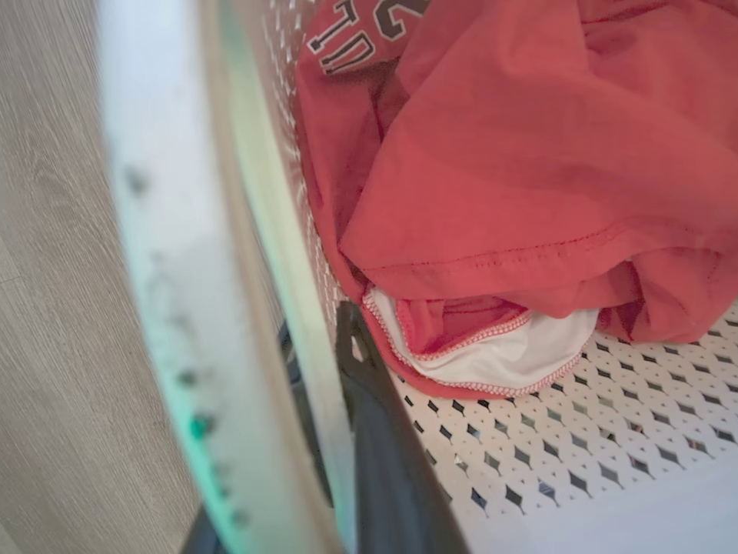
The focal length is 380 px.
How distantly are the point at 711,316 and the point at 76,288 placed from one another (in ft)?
1.58

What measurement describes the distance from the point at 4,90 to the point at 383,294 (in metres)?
0.41

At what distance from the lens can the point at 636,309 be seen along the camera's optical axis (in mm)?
180

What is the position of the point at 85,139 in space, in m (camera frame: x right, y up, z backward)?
(-0.267, 0.130, -0.323)

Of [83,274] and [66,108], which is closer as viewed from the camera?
[66,108]

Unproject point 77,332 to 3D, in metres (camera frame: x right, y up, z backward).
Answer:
(-0.303, -0.058, -0.363)

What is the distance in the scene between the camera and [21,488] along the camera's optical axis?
39.7 centimetres

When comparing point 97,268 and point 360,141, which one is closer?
point 360,141

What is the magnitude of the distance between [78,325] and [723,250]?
1.611 feet

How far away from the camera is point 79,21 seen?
30.4cm

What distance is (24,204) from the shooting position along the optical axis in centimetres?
32.5

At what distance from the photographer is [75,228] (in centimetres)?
33.9

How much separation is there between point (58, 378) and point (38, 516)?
7.66 inches

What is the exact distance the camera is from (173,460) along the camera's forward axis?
16.50 inches

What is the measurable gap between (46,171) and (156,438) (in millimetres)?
305

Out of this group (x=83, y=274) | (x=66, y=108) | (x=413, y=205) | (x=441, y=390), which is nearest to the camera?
(x=413, y=205)

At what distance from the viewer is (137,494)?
0.42 metres

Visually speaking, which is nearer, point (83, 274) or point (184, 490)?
point (83, 274)

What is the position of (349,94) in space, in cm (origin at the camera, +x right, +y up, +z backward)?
(-0.7, 6.7, -13.5)

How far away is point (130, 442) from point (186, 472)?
0.07 meters

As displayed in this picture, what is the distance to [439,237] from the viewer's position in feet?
0.44

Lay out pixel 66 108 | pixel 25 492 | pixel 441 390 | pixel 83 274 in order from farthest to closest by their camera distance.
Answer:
pixel 25 492
pixel 83 274
pixel 66 108
pixel 441 390

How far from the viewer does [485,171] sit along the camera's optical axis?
0.12m
